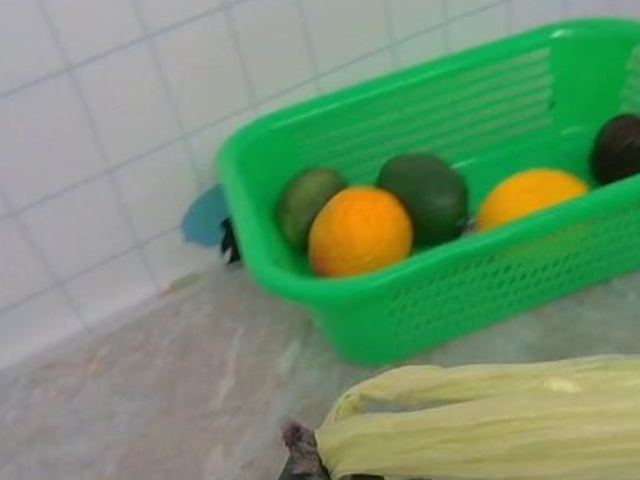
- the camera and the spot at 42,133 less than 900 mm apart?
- Yes.
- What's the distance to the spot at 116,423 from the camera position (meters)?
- 0.401 m.
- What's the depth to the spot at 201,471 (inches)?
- 13.9 in.
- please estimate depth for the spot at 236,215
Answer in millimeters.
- 392 mm.
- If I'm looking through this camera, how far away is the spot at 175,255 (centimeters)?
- 53.5 cm.
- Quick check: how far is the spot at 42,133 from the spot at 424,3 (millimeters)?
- 342 mm.
